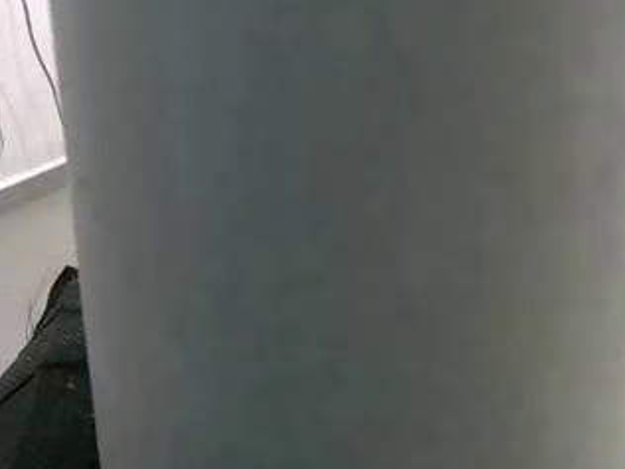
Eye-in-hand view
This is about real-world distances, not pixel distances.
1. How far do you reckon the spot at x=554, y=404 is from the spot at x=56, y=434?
~3.9 cm
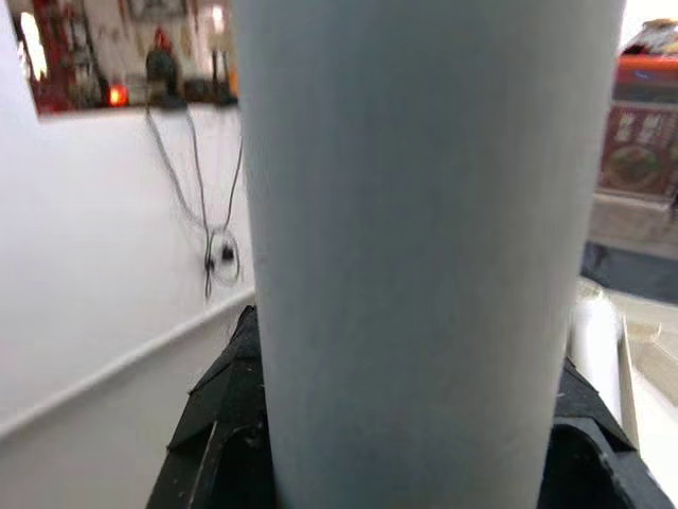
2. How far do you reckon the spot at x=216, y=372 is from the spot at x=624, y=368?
~41.5 cm
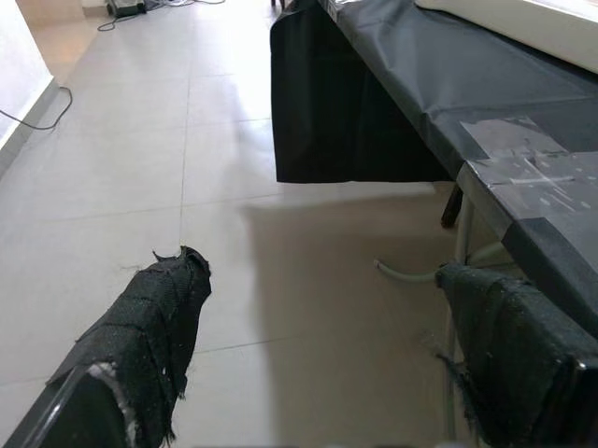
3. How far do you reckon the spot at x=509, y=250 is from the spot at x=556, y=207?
~3.3 cm
